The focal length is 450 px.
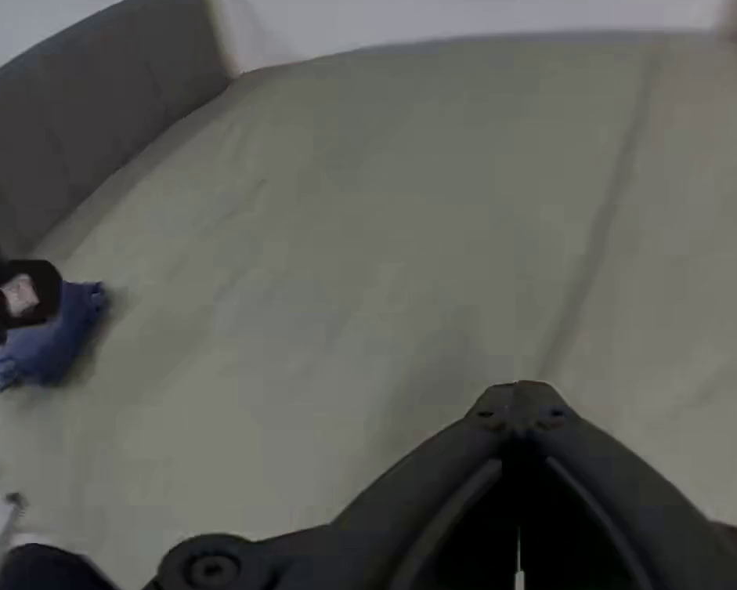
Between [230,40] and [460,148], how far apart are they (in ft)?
3.52

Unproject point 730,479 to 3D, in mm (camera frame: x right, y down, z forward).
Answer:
(216, 136, 209)

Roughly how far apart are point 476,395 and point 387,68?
825 millimetres

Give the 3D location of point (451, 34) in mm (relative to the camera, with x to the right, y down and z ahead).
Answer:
(181, -659, 990)

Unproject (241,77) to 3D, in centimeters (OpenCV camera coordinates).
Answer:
(-42.6, -62.7, 124.8)

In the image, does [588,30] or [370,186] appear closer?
[370,186]

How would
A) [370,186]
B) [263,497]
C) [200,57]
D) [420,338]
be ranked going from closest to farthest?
[263,497], [420,338], [370,186], [200,57]

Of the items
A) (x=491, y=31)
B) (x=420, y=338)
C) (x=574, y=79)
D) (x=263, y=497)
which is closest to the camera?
(x=263, y=497)

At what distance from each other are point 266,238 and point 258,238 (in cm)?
1.4

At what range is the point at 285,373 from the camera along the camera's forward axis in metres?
0.40

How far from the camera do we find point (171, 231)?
2.127 feet

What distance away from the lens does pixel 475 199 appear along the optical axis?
0.48 metres

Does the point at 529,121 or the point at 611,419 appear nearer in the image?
the point at 611,419

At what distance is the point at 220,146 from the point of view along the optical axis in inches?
33.10

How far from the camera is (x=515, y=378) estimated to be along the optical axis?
12.66 inches

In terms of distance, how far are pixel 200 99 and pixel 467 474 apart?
4.410 feet

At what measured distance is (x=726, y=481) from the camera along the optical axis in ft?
0.69

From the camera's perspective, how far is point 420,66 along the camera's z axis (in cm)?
87.4

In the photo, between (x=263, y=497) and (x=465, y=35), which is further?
(x=465, y=35)

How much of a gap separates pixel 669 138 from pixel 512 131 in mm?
221

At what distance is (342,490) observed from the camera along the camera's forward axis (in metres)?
0.31

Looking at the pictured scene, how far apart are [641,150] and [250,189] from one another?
0.56 m

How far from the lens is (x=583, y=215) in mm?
410
